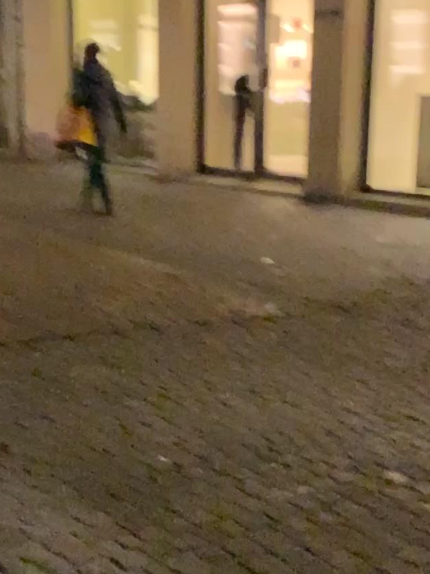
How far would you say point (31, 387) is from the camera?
4.35m

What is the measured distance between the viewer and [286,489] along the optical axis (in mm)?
3348

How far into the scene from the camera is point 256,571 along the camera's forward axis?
2801 millimetres

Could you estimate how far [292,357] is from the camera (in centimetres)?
491

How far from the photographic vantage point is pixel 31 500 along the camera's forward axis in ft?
10.7

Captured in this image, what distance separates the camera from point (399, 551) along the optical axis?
2928 mm
